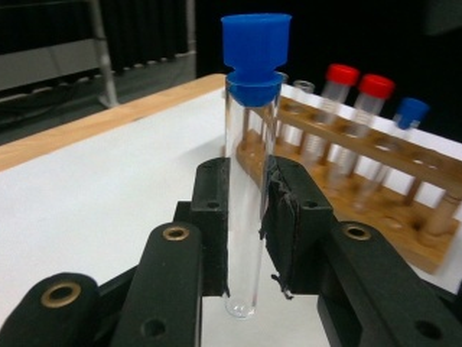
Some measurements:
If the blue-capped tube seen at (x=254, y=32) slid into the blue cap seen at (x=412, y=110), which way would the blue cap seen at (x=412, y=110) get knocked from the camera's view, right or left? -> right
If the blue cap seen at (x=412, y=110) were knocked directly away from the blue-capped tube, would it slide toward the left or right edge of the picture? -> right
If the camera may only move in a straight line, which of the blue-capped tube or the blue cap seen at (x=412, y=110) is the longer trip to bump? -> the blue cap
